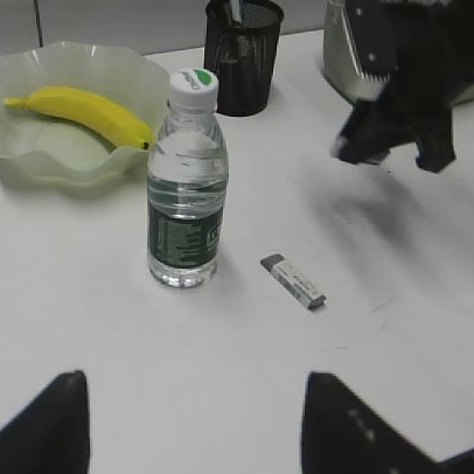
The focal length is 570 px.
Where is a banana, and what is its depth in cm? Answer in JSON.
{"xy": [90, 113], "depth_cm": 58.1}
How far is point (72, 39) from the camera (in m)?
0.684
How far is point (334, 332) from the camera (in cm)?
44.7
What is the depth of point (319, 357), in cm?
42.9
